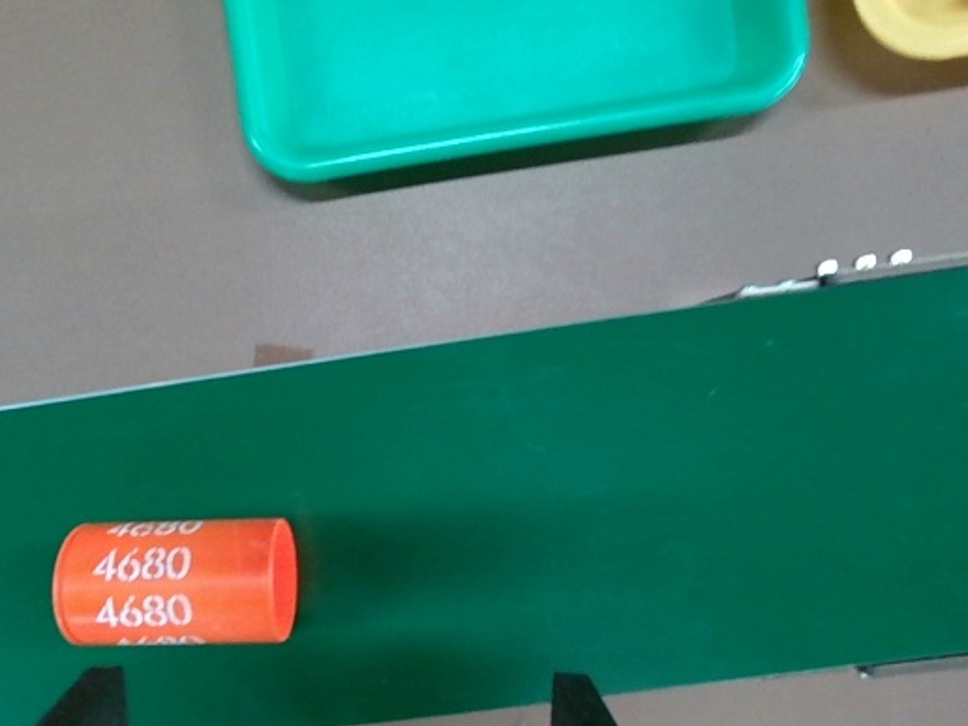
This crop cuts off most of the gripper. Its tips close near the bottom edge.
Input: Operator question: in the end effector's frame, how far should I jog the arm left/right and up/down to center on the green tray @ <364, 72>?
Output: Left 1 millimeter, up 208 millimeters.
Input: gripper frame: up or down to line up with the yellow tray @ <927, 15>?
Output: Up.
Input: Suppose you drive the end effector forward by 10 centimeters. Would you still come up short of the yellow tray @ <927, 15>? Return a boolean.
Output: true
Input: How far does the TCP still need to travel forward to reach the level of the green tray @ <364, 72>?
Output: About 209 millimeters.
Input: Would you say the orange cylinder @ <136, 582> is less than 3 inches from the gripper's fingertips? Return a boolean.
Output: false
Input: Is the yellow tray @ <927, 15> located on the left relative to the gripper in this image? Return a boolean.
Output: false
